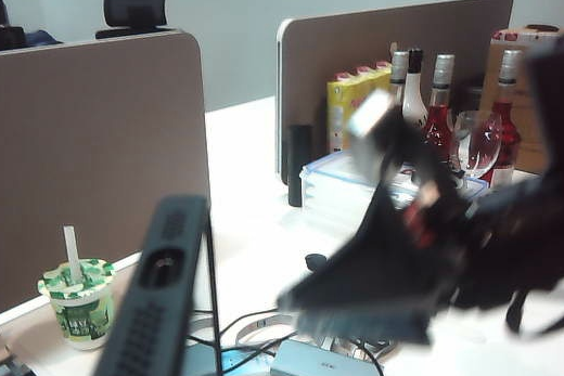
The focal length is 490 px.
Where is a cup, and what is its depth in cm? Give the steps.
Position in the image: (84, 306)
Edges: (51, 304), (113, 304)
Size in the image = 113 - 51 = 62 px
Real size ~ 7.4 cm
Distance = focal length * real size / size in the image = 490 * 7.4 / 62 = 58.5 cm
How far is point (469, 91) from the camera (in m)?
1.42
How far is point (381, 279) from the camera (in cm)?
25.3
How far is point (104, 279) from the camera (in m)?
0.61
